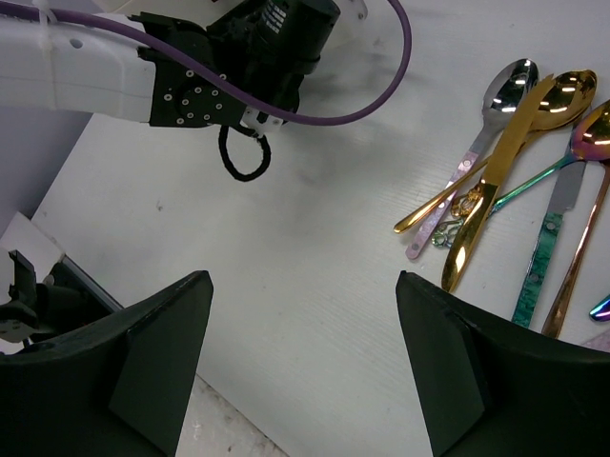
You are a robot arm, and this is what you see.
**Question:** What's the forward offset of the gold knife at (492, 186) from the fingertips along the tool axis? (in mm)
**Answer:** 164 mm

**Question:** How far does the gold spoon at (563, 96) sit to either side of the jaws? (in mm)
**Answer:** right 222 mm

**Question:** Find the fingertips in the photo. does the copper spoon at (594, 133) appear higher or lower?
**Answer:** higher

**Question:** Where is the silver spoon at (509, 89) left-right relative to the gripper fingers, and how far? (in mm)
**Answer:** right 188 mm

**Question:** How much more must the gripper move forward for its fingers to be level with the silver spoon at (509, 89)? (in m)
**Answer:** 0.238 m

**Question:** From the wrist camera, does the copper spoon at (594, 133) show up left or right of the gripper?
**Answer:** right

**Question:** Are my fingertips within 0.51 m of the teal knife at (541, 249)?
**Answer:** yes

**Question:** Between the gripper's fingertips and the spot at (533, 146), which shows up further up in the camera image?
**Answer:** the spot at (533, 146)

